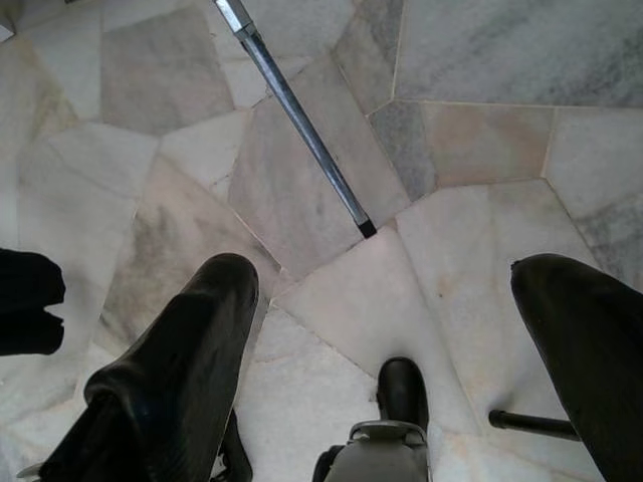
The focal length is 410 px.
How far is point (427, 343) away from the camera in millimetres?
624

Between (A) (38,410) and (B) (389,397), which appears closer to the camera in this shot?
(B) (389,397)

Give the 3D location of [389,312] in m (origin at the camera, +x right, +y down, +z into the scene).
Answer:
(0.107, 0.121, 0.644)

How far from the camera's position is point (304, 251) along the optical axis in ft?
2.25

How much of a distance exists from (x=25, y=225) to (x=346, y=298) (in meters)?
0.69

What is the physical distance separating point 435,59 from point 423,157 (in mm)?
172

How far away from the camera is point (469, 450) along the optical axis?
59.1 centimetres

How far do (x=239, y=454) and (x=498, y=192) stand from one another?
1.952 ft

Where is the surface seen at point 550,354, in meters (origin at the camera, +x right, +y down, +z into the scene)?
(0.050, 0.026, 0.089)

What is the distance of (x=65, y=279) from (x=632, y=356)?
915 millimetres

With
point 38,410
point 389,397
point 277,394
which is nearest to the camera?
point 389,397

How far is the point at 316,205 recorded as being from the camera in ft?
2.28

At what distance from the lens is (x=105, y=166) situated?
2.645 ft

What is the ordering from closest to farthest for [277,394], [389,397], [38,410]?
[389,397]
[277,394]
[38,410]

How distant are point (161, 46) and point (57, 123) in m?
0.28

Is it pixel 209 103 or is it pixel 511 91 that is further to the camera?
pixel 209 103

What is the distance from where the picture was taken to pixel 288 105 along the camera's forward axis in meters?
0.51

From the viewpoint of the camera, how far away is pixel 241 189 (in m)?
0.73

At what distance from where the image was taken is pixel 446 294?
2.069ft

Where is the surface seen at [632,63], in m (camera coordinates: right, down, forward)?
(0.478, -0.267, 0.622)

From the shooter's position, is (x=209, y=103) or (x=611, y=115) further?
(x=209, y=103)

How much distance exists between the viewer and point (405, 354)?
63.0cm
